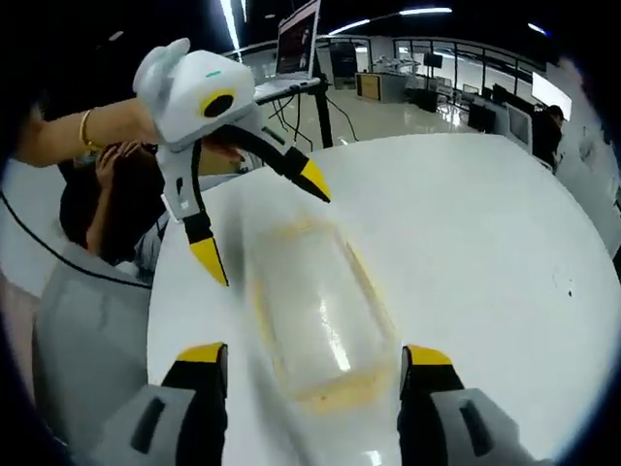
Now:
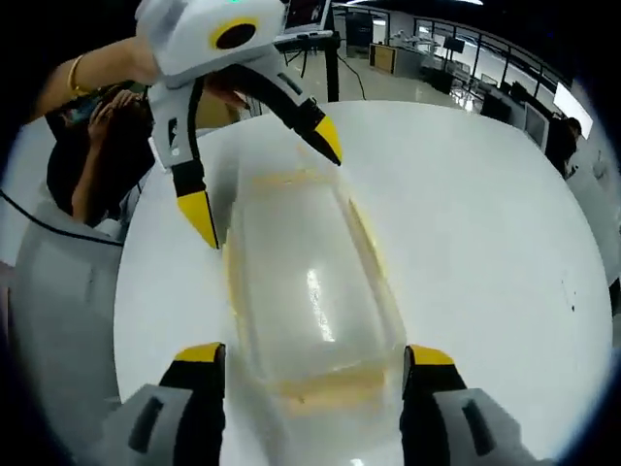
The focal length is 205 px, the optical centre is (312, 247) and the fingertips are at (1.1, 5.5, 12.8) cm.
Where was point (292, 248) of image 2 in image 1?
[302, 284]
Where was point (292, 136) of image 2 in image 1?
[287, 183]
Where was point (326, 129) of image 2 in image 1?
[311, 172]
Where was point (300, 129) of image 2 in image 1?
[290, 175]
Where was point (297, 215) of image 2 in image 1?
[303, 256]
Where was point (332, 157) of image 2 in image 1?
[321, 196]
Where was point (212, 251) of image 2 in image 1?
[226, 289]
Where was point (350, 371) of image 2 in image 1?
[357, 377]
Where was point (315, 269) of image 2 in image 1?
[323, 300]
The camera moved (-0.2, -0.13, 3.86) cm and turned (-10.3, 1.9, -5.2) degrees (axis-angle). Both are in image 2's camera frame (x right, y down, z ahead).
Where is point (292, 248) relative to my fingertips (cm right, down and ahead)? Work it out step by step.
Same point in image 1: (302, 284)
Lens distortion: small
With the camera's turn undone = (302, 284) rotated by (10.3, -1.9, 5.2) degrees = (294, 245)
Disparity in y = 245 − 248 = -3 px, too small to triangulate
Depth by eye ≈ 16.3 cm
Right of the camera = (x − centre x) × depth ÷ focal length = (292 − 312) × 16.3 ÷ 205 = -1.6 cm
Down from the camera = (y − centre y) × depth ÷ focal length = (248 − 247) × 16.3 ÷ 205 = 0.1 cm
From the fingertips = (right, down, depth) − fingertips = (-1.6, 0.1, 16.3) − (1.1, 5.5, 12.8) = (-2.7, -5.4, 3.5) cm
If I closed now, would that point be between the fingertips? no
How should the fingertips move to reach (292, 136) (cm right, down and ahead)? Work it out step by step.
Same point in image 1: (287, 183)
Lens distortion: too large to triangulate
Depth by eye ≈ 25.1 cm
Right of the camera ≈ -2.7 cm
Down from the camera ≈ -15.4 cm
From the fingertips = (right, down, depth) − fingertips = (-2.7, -15.4, 25.1) − (1.1, 5.5, 12.8) = (-3.8, -20.9, 12.3) cm
If I closed now, would that point be between the fingertips? no
